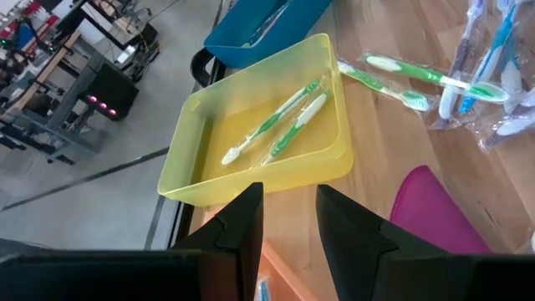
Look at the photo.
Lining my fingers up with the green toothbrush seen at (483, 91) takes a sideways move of 0.177m to the right.
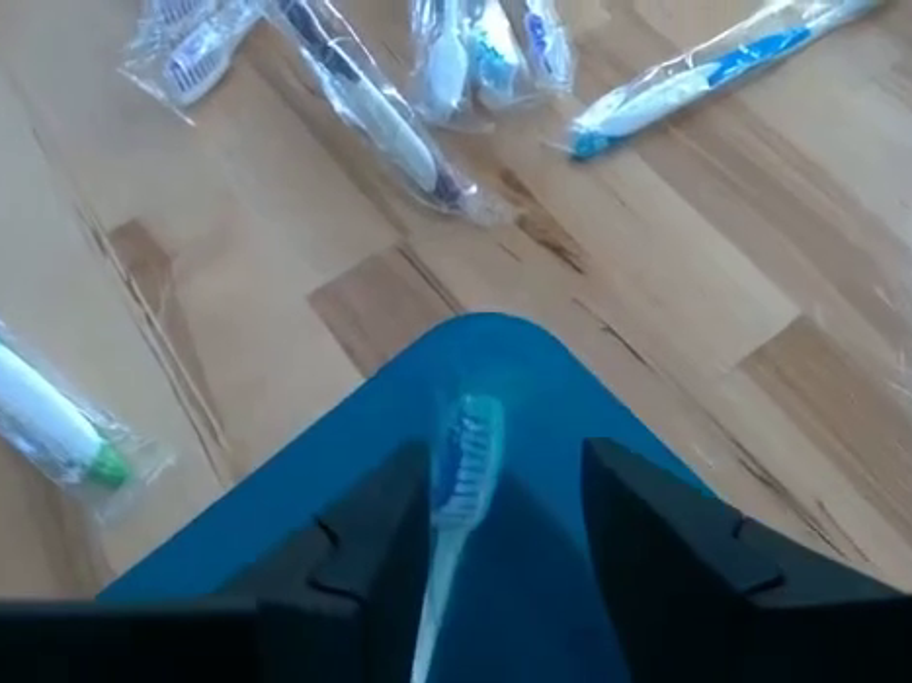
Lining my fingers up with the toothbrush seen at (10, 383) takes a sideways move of 0.145m to the left.
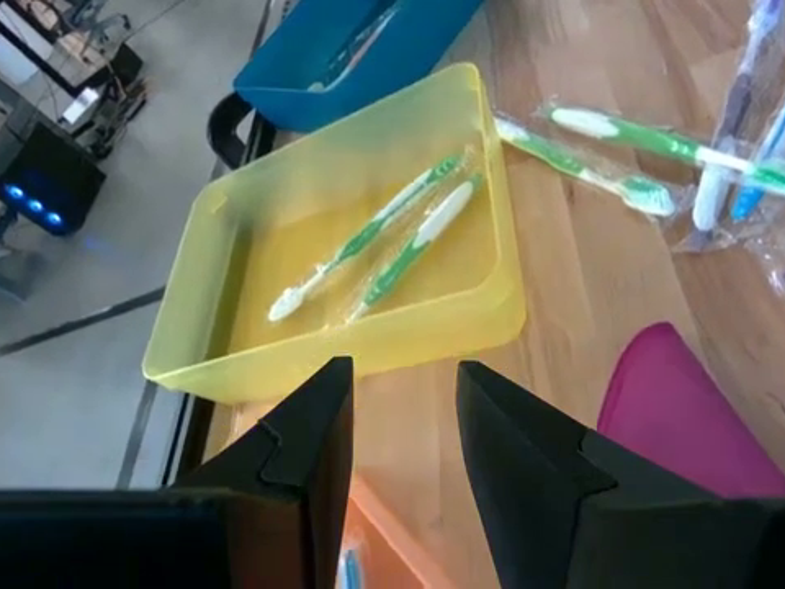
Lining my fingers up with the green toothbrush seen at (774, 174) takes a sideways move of 0.177m to the right.
